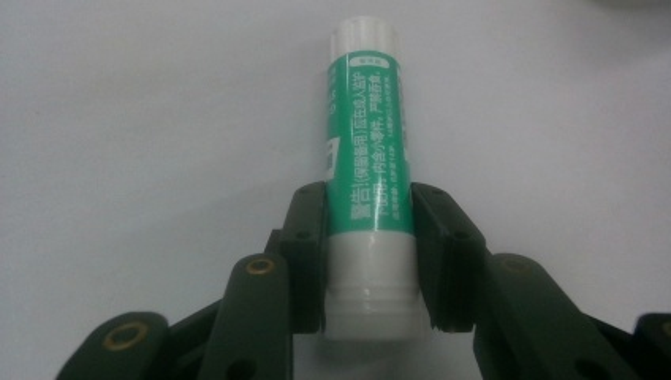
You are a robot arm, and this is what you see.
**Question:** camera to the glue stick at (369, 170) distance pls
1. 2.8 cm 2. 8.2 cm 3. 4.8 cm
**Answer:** 2

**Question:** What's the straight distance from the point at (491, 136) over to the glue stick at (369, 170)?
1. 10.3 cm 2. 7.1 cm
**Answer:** 2

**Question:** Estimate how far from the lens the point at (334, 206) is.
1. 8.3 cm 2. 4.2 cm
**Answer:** 1

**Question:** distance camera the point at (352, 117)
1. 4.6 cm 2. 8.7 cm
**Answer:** 2

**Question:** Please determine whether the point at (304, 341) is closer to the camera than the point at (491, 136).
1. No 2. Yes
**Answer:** 2

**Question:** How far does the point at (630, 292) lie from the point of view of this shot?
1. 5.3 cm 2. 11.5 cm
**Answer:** 2

